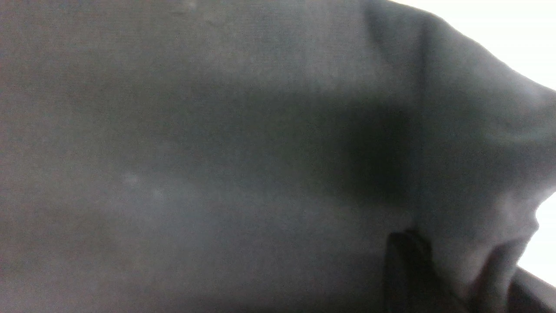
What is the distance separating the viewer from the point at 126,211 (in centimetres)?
14.4

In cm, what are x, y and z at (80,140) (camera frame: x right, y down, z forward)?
(-7.4, -0.8, 14.2)

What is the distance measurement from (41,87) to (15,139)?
0.070ft

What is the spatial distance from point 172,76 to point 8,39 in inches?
2.30

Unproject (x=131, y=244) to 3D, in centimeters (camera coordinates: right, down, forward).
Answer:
(-5.7, 3.0, 14.5)

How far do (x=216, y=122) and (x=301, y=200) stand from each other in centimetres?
4.0

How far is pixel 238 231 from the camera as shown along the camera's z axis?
5.55 inches

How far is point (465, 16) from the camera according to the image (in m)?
0.12

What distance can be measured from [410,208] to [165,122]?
9.0 cm

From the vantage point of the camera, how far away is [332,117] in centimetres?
13.2

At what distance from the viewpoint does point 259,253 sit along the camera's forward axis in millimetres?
141

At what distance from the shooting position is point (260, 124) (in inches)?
5.35

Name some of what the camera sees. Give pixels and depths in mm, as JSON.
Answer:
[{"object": "shirt", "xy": [217, 152], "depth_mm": 139}]

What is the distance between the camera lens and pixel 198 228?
14.3cm

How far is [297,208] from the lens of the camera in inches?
5.40
